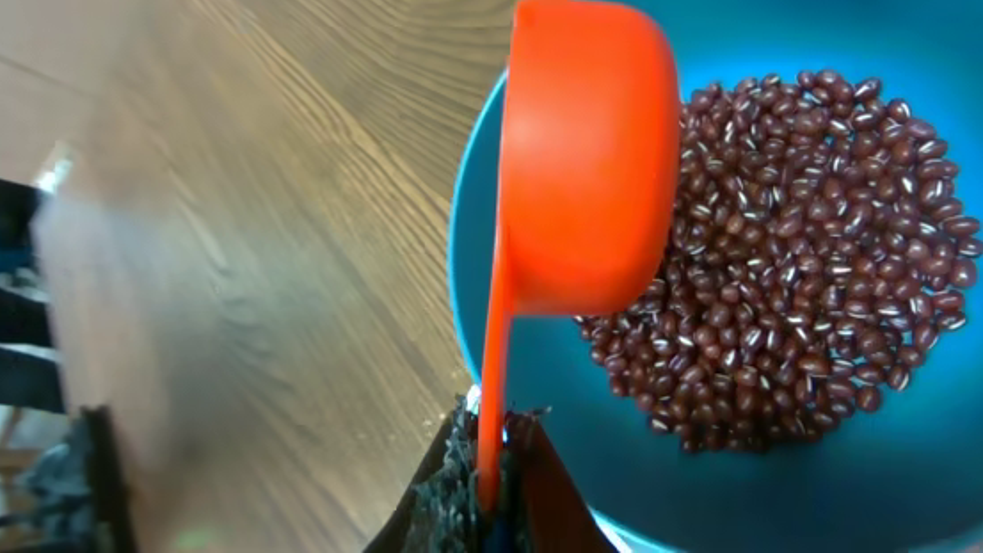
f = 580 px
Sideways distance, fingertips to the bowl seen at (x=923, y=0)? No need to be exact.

right: 11 cm

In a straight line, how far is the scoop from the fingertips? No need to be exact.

6 cm

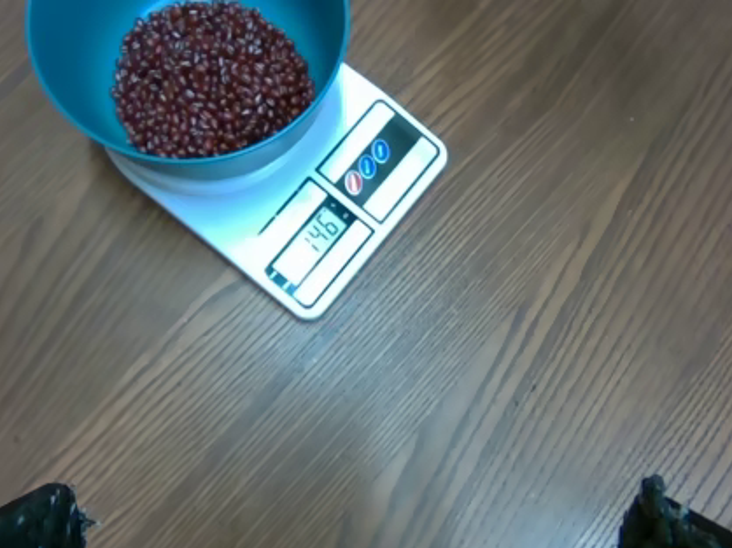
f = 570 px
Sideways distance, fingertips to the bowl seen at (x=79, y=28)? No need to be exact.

left: 16 cm

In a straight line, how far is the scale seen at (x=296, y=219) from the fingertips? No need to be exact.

29 cm

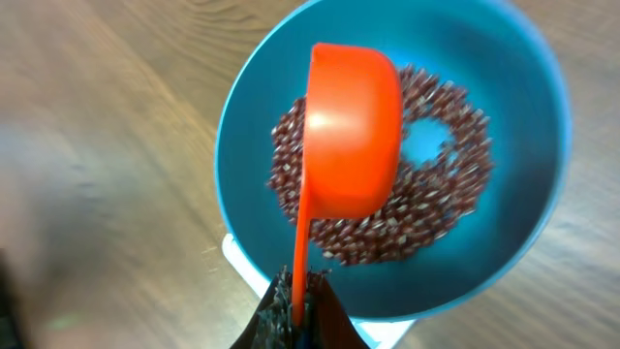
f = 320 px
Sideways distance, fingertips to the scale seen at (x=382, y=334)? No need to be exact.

right: 5 cm

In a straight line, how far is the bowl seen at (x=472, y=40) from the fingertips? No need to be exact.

14 cm

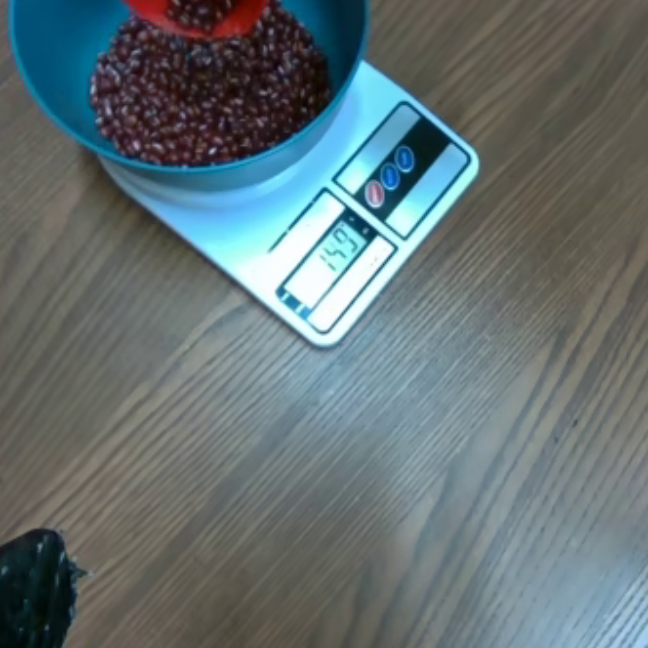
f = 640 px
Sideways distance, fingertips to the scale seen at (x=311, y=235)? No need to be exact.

left: 4 cm

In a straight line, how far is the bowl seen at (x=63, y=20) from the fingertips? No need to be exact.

34 cm

